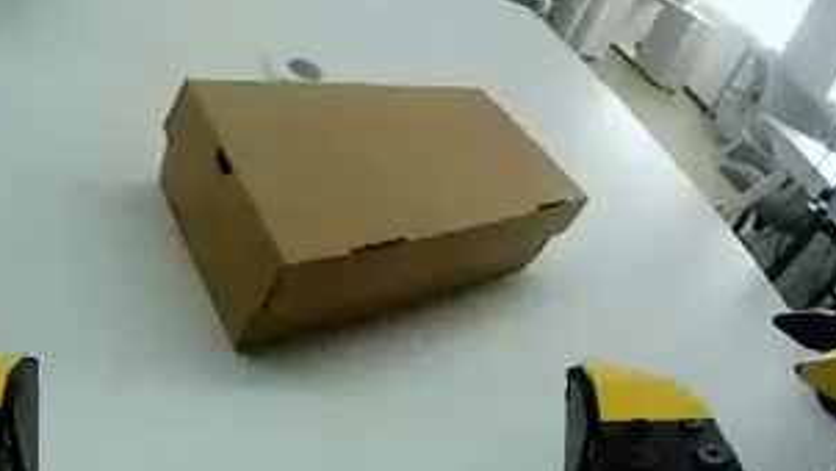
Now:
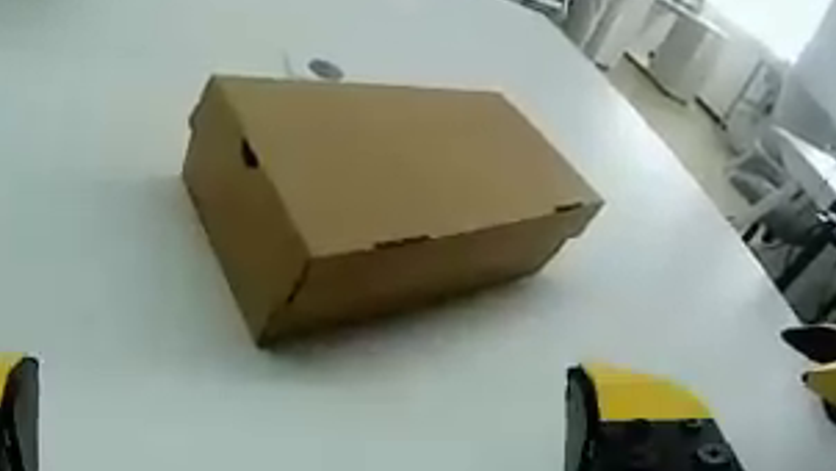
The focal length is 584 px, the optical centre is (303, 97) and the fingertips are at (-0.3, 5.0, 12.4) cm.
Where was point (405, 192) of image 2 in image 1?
[382, 193]
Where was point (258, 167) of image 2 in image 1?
[232, 174]
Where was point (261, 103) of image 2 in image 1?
[235, 108]
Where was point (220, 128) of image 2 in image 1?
[194, 134]
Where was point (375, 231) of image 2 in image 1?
[352, 235]
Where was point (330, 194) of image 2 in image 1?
[306, 199]
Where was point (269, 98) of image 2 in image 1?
[244, 101]
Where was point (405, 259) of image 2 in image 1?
[384, 261]
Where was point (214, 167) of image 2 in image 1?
[189, 174]
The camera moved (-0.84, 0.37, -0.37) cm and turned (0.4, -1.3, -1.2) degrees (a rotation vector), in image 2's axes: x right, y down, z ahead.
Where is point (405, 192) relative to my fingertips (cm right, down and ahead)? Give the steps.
Match in image 1: (382, 193)
Lens distortion: too large to triangulate
Depth ≈ 34.9 cm
Right of the camera ≈ 6.2 cm
Down from the camera ≈ 5.8 cm
Offset = (right, down, depth) − fingertips = (6.2, 5.8, 34.9) − (-0.3, 5.0, 12.4) = (6.5, 0.8, 22.5) cm
Would the fingertips close on that exact spot? no
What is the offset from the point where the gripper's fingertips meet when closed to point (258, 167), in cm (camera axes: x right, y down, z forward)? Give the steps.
Match in image 1: (232, 174)
Lens distortion: too large to triangulate
Depth ≈ 32.6 cm
Right of the camera = (x − centre x) × depth / focal length = (258 − 303) × 32.6 / 584 = -2.5 cm
Down from the camera = (y − centre y) × depth / focal length = (167 − 97) × 32.6 / 584 = 3.9 cm
Offset = (right, down, depth) − fingertips = (-2.5, 3.9, 32.6) − (-0.3, 5.0, 12.4) = (-2.2, -1.1, 20.2) cm
Would the fingertips close on that exact spot? no
